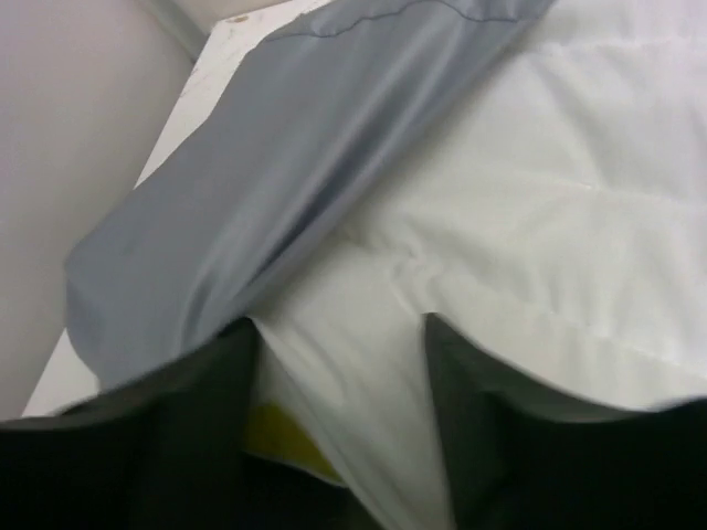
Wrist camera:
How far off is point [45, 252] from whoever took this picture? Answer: Approx. 55.5 centimetres.
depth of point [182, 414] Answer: Approx. 8.2 centimetres.
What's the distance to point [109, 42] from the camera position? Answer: Approx. 57.5 centimetres.
